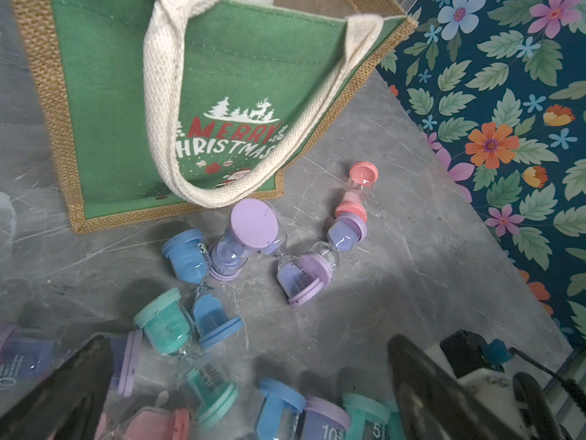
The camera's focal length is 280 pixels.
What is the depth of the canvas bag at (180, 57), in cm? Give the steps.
Physical size ~ 24.1 cm
Edges: (36, 85), (407, 15)
Apparent size = sqrt((407 - 36)**2 + (85 - 15)**2) = 378 px
Depth = focal length * physical size / apparent size = 280 * 24.1 / 378 = 17.9 cm
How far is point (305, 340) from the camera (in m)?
0.308
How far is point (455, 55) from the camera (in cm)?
61.3
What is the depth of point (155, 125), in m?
0.144
